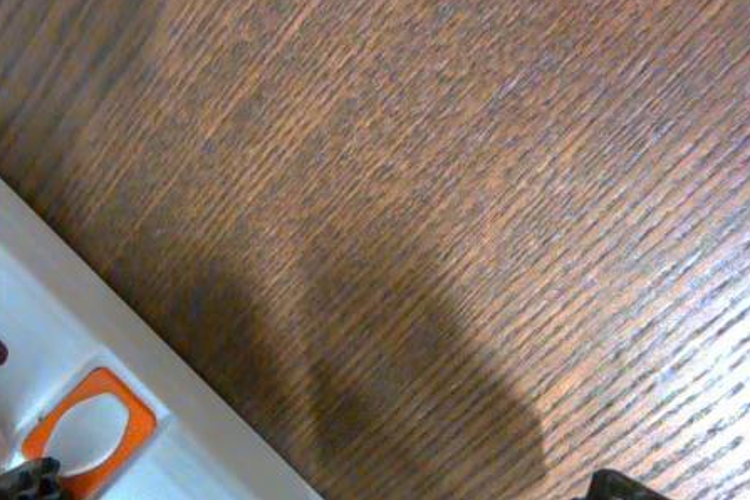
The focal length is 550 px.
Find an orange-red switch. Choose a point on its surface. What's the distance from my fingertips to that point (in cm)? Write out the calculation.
Where the fingertips would meet: at (324, 492), depth ~ 9.5 cm
Orange-red switch: at (98, 427), depth ~ 9.8 cm
Ahead = object depth - fingertip depth = 9.8 - 9.5 = 0.3 cm
Right of the fingertips ~ -4.1 cm
Down from the fingertips ~ -1.1 cm
Distance = sqrt(ahead**2 + right**2 + down**2) = sqrt(0.3**2 + (-4.1)**2 + (-1.1)**2) = 4.3 cm
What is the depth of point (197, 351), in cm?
11.8
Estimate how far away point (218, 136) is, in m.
0.110
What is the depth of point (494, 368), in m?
0.107
